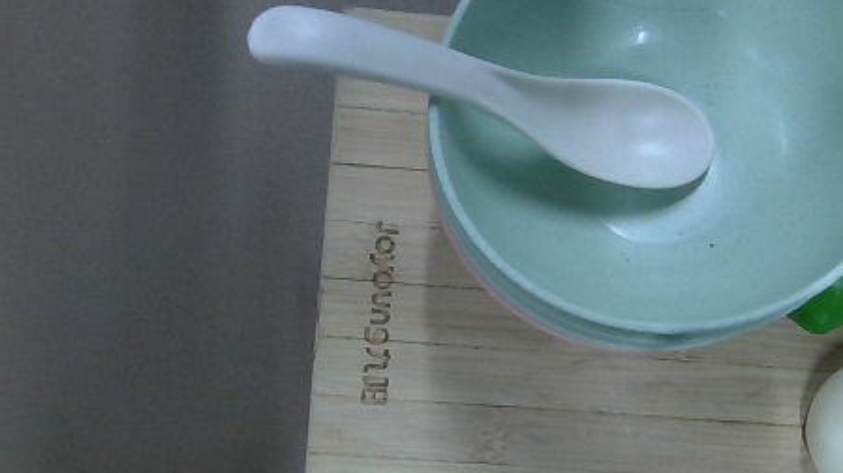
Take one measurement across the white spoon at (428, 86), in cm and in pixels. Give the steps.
True size: about 15.0 cm
Edges: (249, 46), (712, 151)
Size in pixels = sqrt((712 - 249)^2 + (151 - 46)^2) = 475 px
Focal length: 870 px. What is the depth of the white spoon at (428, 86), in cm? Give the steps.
Distance = focal length * true size / size in pixels = 870 * 15.0 / 475 = 27.5 cm
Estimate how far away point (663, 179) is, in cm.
28.1
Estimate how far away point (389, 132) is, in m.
0.34
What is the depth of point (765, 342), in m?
0.35
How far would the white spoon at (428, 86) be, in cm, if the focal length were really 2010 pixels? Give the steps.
Distance = focal length * true size / size in pixels = 2010 * 15.0 / 475 = 63.5 cm
